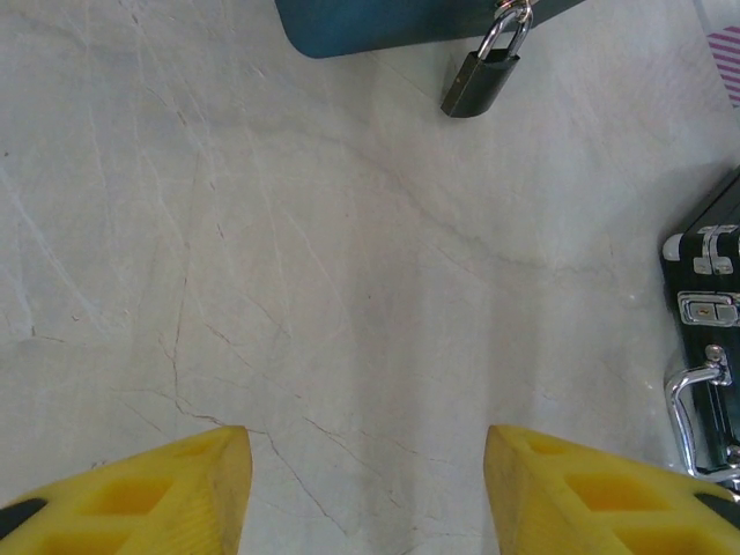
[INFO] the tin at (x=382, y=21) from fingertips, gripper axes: 1 cm to the right, 8 cm up, 11 cm forward
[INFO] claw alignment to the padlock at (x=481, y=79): 5 cm to the right, 6 cm up
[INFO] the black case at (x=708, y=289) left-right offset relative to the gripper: 25 cm to the right
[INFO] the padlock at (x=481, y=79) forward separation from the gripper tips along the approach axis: 15 cm
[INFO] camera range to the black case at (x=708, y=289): 32 cm
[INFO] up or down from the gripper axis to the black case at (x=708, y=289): down
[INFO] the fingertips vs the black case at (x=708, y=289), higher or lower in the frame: lower
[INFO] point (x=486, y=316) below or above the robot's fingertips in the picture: above
